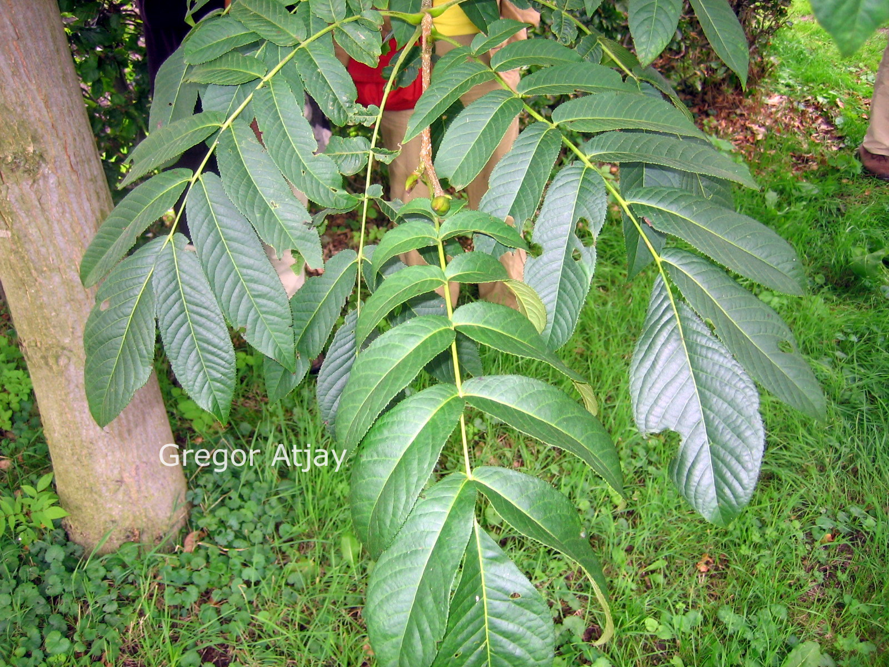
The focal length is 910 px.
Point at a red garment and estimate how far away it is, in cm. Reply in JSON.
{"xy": [378, 83], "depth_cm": 186.5}
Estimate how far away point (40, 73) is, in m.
1.476
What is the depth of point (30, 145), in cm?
150.4
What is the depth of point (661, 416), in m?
1.093
